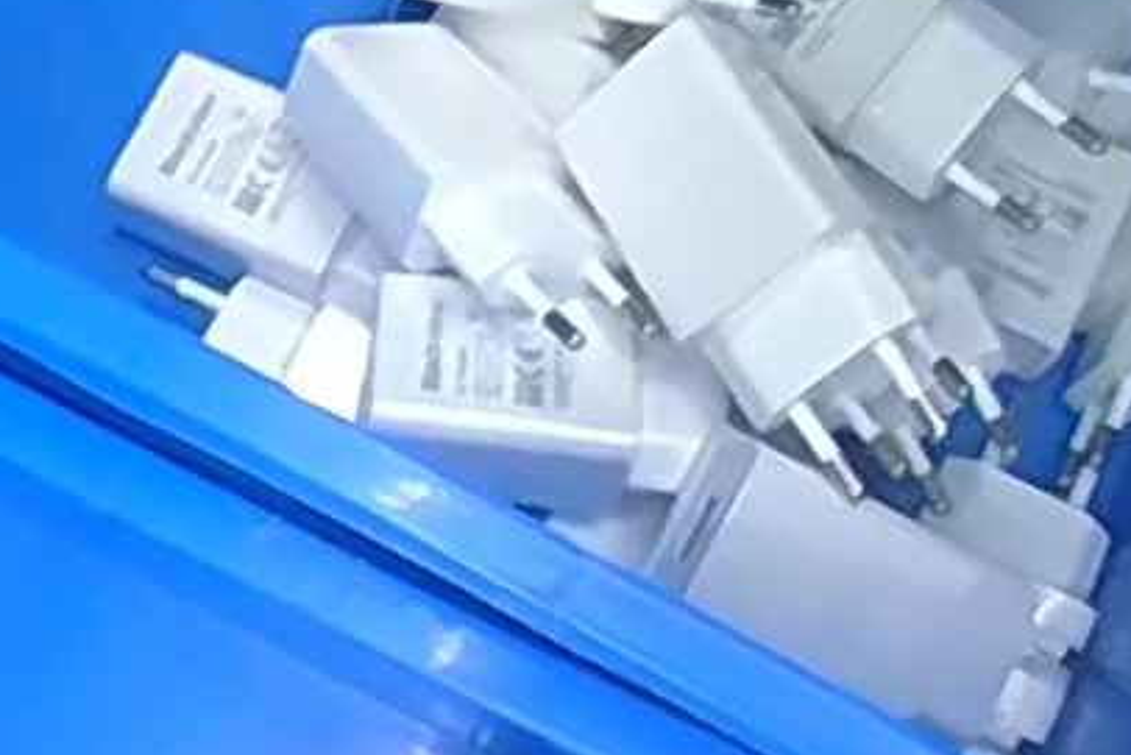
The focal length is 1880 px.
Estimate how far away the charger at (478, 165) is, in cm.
34.7
